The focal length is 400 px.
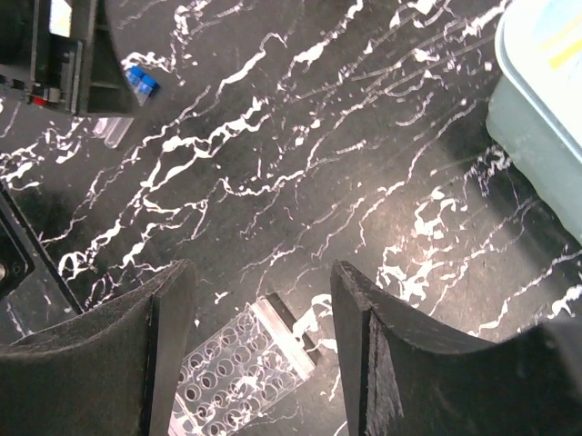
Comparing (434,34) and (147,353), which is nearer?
(147,353)

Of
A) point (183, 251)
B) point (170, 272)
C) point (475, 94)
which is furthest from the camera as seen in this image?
point (183, 251)

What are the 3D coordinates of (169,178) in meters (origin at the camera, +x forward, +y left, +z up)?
(0.394, 0.122, 0.040)

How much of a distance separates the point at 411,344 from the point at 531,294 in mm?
307

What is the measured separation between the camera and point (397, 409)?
6.9cm

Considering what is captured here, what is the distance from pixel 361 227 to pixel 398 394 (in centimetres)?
28.6

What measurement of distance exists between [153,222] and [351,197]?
19.8 cm

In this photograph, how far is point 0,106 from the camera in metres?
0.45

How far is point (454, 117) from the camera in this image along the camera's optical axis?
0.34 m

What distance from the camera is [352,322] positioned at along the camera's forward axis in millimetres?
107

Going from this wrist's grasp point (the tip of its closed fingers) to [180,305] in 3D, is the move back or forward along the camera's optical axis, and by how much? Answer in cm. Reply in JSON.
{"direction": "back", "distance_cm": 2.1}

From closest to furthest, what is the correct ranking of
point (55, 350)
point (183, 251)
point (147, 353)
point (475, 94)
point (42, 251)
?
point (55, 350) → point (147, 353) → point (475, 94) → point (183, 251) → point (42, 251)

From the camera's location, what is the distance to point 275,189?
0.37 m

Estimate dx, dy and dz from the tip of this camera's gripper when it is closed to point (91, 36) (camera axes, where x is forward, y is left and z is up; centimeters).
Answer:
(10.5, 11.9, 13.8)

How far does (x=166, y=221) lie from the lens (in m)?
0.39

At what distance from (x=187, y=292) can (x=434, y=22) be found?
1.097 ft

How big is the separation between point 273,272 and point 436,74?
22.7 cm

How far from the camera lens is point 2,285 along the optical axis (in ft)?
1.39

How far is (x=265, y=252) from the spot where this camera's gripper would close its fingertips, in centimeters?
21.8

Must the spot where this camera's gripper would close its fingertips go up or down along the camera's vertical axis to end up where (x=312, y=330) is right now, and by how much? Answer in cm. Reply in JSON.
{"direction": "down", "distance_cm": 8.1}

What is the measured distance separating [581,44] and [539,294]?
0.19 m

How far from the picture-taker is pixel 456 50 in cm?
34.5

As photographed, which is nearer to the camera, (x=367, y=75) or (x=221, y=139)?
(x=367, y=75)

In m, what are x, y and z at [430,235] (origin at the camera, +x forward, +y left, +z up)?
(0.337, -0.118, -0.015)

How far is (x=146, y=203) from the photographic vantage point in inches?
15.63

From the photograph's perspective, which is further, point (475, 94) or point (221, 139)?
point (221, 139)

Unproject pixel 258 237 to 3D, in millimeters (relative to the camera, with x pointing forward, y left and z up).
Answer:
(369, 30, -18)
